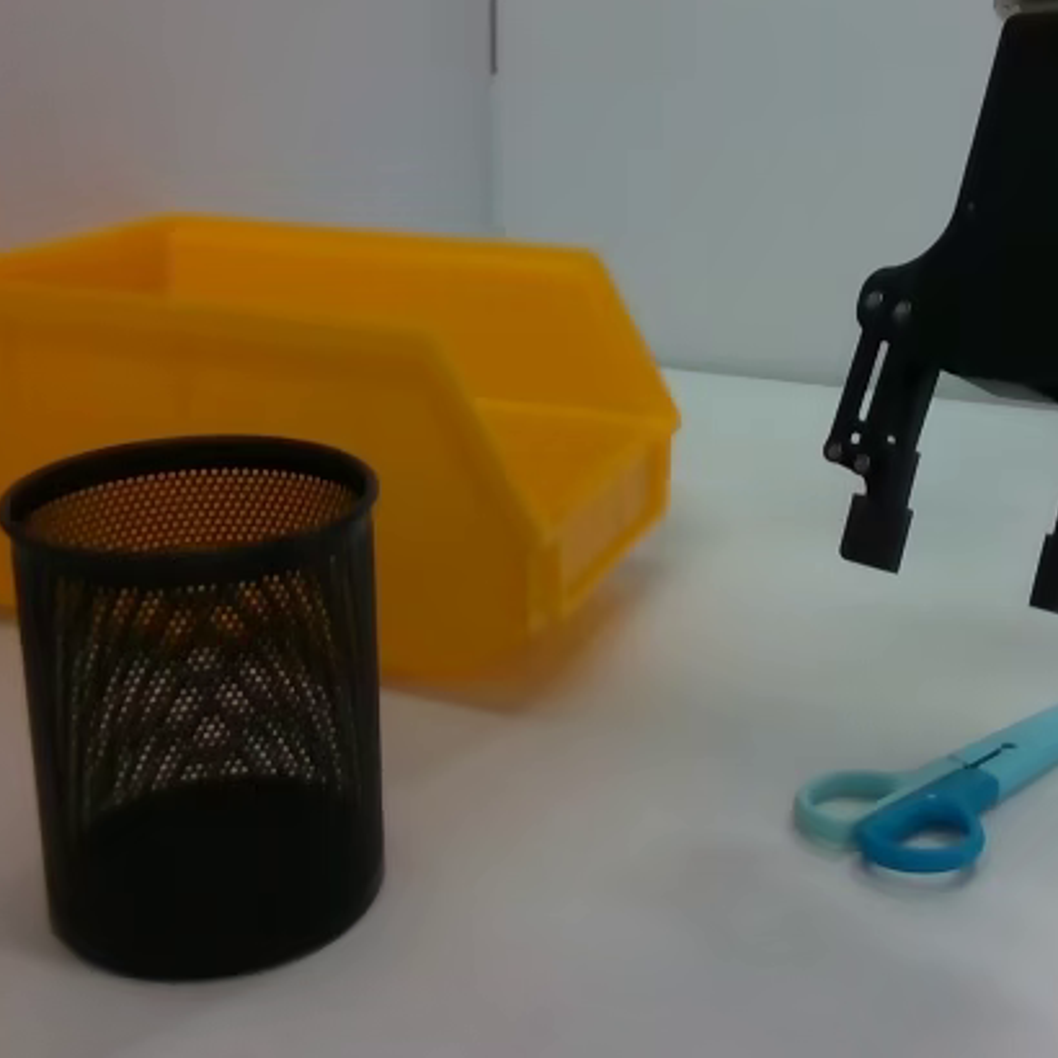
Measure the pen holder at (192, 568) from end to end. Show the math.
Actual size ≈ 12.8 cm
Opposite edges: (187, 439), (197, 976)
Apparent size = √((197 - 187)² + (976 - 439)²) = 537 px
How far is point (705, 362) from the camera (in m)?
0.899
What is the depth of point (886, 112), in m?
0.828
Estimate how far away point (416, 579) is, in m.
0.479
